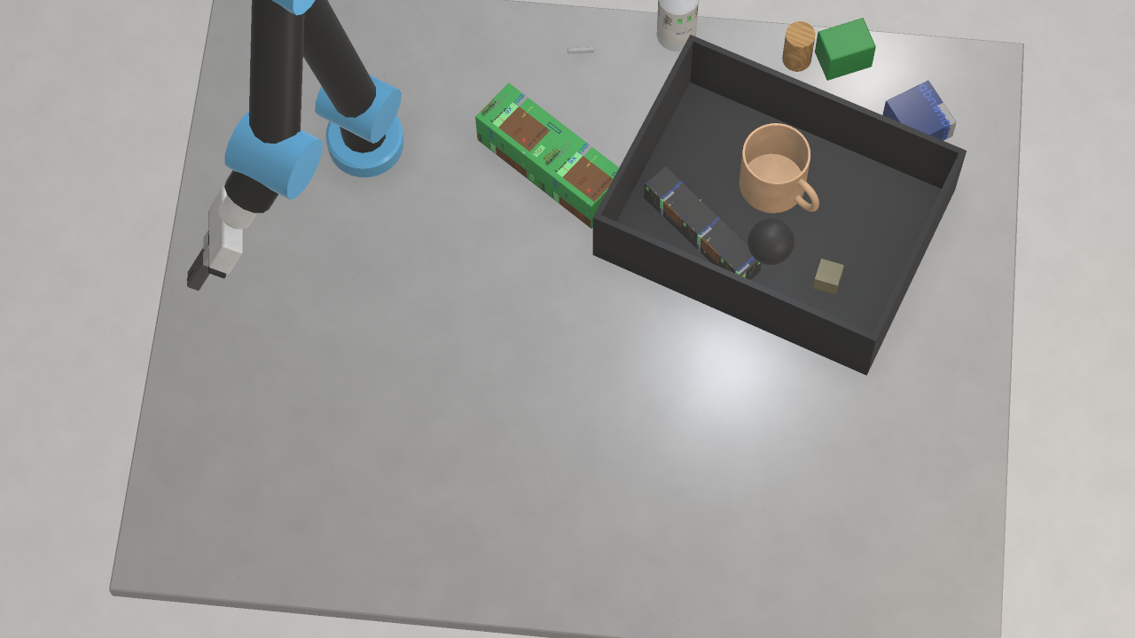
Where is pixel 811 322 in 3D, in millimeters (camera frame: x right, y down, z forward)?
(315, 5, 3333)

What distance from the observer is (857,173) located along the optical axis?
3.51m

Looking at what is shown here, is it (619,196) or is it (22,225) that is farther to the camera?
(22,225)

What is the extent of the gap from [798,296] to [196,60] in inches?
53.13

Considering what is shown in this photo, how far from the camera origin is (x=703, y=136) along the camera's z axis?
11.598 ft

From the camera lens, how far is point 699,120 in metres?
3.54

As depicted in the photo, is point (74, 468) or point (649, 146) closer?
point (649, 146)

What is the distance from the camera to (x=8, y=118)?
4.30 meters

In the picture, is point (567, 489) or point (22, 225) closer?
point (567, 489)

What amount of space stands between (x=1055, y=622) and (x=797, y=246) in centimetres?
85.4

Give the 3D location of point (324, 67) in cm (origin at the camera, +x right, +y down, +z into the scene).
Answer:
(-29.9, -31.0, 319.1)

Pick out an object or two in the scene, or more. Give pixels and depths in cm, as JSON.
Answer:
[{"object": "box", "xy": [700, 224], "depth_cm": 343.4}]

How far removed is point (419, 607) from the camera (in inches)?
129.37

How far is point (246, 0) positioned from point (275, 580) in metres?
0.85

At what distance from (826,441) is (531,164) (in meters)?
0.54

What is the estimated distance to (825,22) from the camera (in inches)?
171.26

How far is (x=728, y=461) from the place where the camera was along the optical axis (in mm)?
3357

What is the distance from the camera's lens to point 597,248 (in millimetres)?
3445
